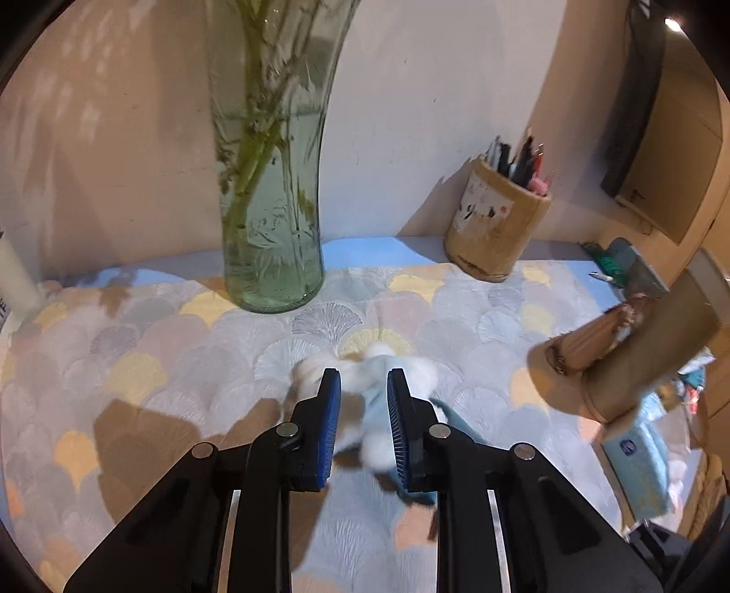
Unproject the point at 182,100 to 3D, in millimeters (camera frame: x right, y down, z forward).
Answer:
(-145, -164, 146)

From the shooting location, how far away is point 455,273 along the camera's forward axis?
296 mm

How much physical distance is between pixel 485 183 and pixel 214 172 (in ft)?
0.85

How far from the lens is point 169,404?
0.15 metres

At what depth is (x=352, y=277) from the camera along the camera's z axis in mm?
269

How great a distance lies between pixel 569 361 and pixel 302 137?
30.2 centimetres

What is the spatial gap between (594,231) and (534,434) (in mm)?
551

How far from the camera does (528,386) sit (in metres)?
0.21

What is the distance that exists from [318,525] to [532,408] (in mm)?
192

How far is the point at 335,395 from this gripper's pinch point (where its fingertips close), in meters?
0.03

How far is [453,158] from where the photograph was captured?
0.878ft

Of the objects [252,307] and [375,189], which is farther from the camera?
[375,189]

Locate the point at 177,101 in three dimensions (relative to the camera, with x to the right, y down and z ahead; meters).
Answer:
(-0.149, -0.164, 0.144)

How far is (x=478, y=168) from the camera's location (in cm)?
25.0

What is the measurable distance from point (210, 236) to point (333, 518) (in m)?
0.27

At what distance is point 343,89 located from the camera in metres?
0.19

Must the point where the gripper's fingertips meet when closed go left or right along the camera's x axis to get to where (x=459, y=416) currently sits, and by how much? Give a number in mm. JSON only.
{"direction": "right", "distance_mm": 73}

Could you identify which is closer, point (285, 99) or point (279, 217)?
point (285, 99)

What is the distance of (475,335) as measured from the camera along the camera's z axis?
0.24m

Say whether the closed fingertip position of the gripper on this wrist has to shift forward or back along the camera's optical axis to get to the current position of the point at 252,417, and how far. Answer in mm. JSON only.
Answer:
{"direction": "forward", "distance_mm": 35}

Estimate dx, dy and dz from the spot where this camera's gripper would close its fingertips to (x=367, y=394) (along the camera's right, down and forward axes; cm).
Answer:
(0.3, 1.6, 2.0)

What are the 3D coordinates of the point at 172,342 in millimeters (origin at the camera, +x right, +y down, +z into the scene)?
(-151, 31, 185)

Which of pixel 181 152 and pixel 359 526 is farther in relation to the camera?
pixel 181 152

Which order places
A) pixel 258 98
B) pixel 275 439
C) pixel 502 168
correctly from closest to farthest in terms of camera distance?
pixel 275 439 → pixel 258 98 → pixel 502 168

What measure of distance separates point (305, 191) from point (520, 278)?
0.27m

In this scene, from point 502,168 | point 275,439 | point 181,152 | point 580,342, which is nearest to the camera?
point 275,439

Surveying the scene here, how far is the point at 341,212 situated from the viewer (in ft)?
0.94
